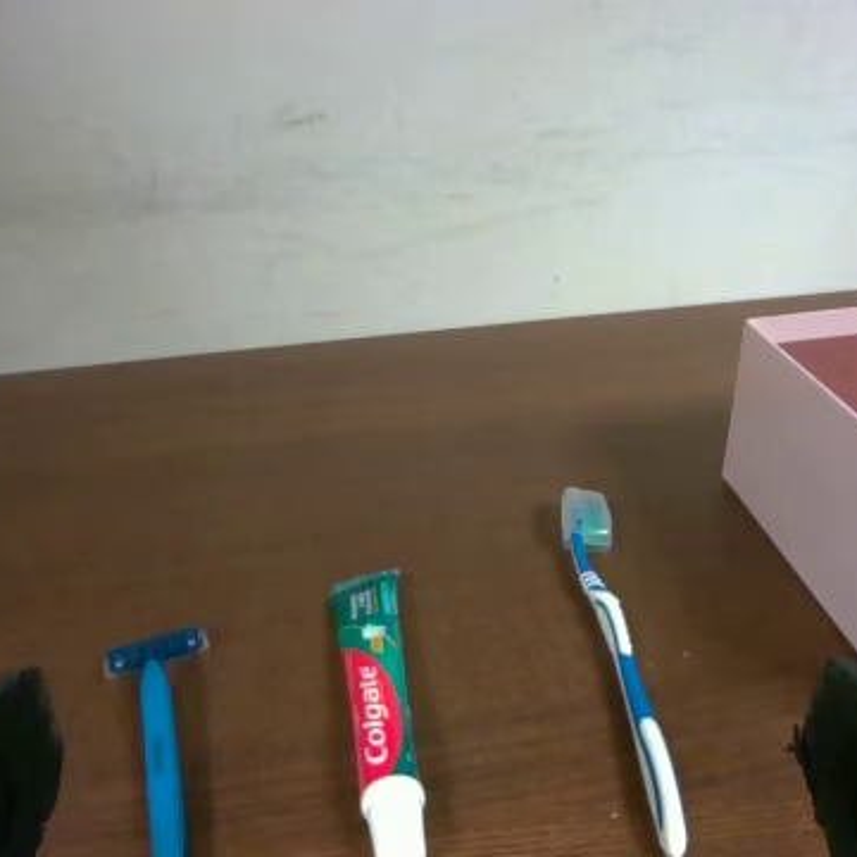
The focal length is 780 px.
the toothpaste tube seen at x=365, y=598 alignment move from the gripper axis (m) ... left: 0.030 and down: 0.136
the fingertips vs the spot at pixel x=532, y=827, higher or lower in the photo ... higher
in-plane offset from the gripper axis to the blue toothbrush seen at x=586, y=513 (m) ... right: 0.072 and down: 0.129
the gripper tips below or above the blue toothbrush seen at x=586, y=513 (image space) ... below
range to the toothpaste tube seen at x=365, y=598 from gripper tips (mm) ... 237
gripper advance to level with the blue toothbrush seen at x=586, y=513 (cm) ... 24.9
